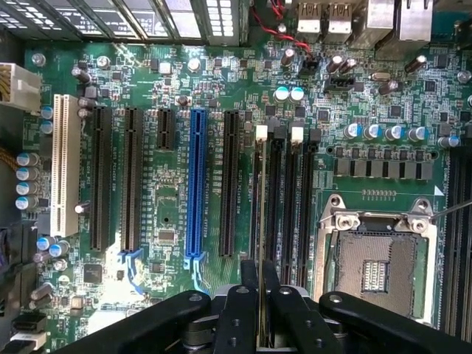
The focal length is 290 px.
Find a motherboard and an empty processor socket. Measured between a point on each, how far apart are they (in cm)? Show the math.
Motherboard: at (170, 214), depth ≈ 18.8 cm
Empty processor socket: at (376, 273), depth ≈ 18.4 cm
Offset across the image ≈ 13.7 cm
Depth offset = 18.8 - 18.4 = 0.4 cm
Distance = sqrt(offset across the image^2 + depth offset^2) = sqrt(13.7^2 + 0.4^2) = 13.7 cm
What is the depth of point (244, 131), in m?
0.18
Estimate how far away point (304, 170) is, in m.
0.18
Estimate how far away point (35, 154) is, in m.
0.19
